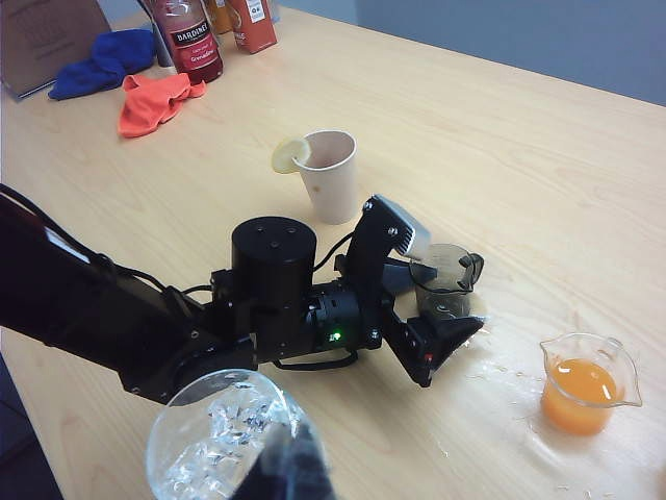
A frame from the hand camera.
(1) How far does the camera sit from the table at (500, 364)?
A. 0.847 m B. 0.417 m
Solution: B
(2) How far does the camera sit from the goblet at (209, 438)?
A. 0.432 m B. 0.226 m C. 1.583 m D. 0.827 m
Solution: B
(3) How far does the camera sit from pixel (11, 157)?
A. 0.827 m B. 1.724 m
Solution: A
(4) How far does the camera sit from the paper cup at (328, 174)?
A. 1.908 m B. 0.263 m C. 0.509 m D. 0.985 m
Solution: C
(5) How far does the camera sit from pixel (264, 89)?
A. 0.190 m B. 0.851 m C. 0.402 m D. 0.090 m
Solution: B
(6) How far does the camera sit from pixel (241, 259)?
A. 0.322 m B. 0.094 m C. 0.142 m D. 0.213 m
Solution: A
